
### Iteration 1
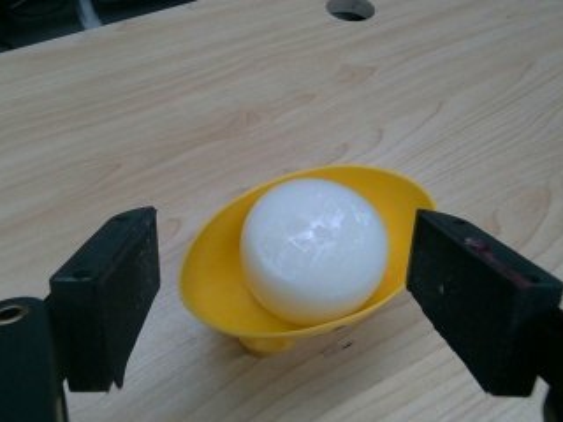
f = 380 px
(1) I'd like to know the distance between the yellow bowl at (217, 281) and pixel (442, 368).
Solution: ~12.5 cm.

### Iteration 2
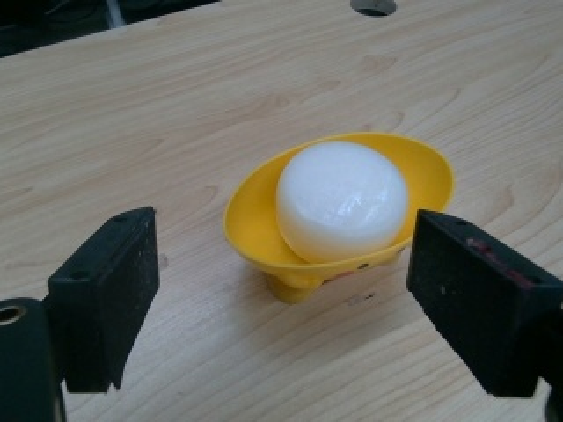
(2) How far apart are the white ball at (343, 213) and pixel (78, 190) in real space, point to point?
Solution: ~18.7 cm.
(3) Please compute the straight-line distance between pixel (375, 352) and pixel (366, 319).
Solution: ~1.8 cm.
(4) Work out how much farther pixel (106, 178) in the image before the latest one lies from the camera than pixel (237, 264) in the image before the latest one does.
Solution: ~6.4 cm.
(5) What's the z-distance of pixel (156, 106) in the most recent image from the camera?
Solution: ~31.0 cm.
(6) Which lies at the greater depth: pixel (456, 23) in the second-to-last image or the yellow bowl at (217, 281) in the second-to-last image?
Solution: Pixel (456, 23) in the second-to-last image.
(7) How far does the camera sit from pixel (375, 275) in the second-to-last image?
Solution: ~16.4 cm.
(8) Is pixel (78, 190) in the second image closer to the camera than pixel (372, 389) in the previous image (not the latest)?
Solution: Nope.
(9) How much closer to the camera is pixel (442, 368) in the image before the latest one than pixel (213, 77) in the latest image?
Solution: 13.3 cm.
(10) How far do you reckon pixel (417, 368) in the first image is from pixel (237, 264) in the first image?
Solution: ~10.8 cm.
